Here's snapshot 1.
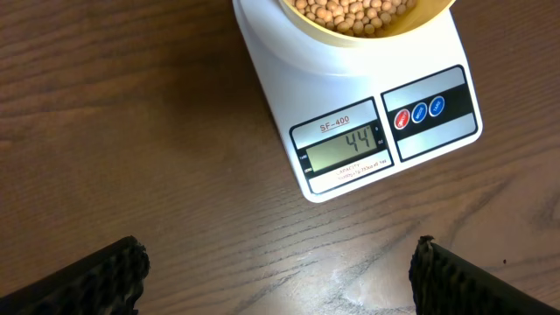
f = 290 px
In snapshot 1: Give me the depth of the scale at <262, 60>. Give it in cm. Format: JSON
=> {"answer_cm": 20.4}
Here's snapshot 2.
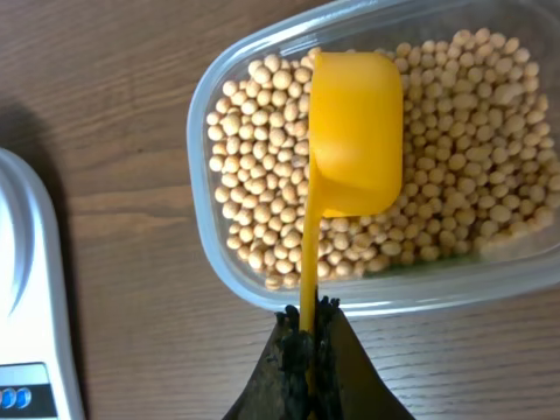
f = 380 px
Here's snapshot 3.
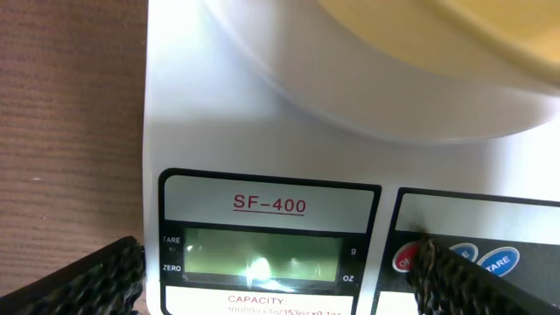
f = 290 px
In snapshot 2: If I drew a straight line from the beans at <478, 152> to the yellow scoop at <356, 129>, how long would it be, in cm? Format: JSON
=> {"answer_cm": 6.6}
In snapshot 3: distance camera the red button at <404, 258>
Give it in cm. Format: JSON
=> {"answer_cm": 9.5}
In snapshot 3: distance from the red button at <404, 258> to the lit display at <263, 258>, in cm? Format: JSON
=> {"answer_cm": 4.7}
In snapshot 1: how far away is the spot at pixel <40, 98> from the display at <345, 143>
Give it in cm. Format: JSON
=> {"answer_cm": 23.7}
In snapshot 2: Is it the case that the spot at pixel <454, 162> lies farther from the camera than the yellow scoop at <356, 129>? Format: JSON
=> {"answer": true}
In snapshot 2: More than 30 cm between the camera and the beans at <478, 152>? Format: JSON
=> {"answer": false}
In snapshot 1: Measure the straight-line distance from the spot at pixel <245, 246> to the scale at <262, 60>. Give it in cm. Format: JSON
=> {"answer_cm": 14.4}
